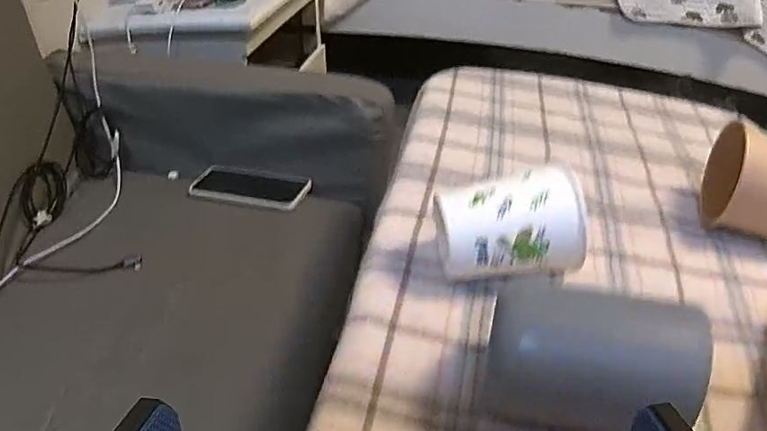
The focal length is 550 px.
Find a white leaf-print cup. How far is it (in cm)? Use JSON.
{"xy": [508, 232], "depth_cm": 30.8}
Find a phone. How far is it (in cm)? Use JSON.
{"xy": [250, 185], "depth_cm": 74.2}
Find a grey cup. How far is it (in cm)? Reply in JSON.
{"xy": [597, 357], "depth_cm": 22.4}
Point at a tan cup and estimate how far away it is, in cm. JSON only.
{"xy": [766, 192], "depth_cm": 33.7}
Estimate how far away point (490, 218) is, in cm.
30.9
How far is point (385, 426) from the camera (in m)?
0.266
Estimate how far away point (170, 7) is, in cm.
90.9
